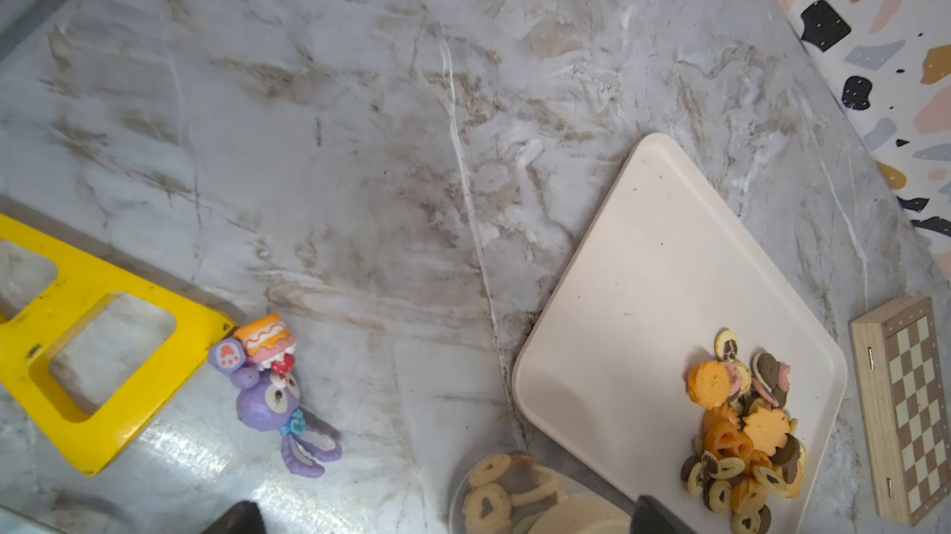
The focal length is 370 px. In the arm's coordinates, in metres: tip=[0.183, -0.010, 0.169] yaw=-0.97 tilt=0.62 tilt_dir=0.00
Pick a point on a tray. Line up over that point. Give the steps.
Tray: pixel (670, 274)
Spot straight below the gripper: (358, 396)
Offset right in the image ≈ 0.278 m
Offset up in the image ≈ 0.085 m
Image right, in the arm's axes = (cos(yaw), sin(yaw)) = (cos(-0.97), sin(-0.97)) = (0.565, -0.825)
Image up, in the arm's axes = (-sin(yaw), cos(yaw)) = (0.825, 0.565)
Move = offset right · image right + offset up · image up = 0.278 · (0.565, -0.825) + 0.085 · (0.825, 0.565) = (0.227, -0.181) m
Target = tip + move = (0.183, -0.010) + (0.227, -0.181) = (0.410, -0.191) m
Distance to move = √(0.227² + (-0.181)²) = 0.290 m
Lined up already (within 0.02 m)? 0.290 ≥ 0.02, so no
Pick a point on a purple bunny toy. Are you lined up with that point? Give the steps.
Purple bunny toy: pixel (250, 357)
Spot straight below the gripper: (358, 396)
Offset right in the image ≈ -0.059 m
Offset up in the image ≈ 0.029 m
Image right, in the arm's axes = (cos(yaw), sin(yaw)) = (cos(-0.97), sin(-0.97)) = (0.565, -0.825)
Image up, in the arm's axes = (-sin(yaw), cos(yaw)) = (0.825, 0.565)
Move = offset right · image right + offset up · image up = -0.059 · (0.565, -0.825) + 0.029 · (0.825, 0.565) = (-0.009, 0.065) m
Target = tip + move = (0.183, -0.010) + (-0.009, 0.065) = (0.174, 0.055) m
Distance to move = √((-0.009)² + 0.065²) = 0.066 m
Lined up (within 0.02 m)? 0.066 ≥ 0.02, so no
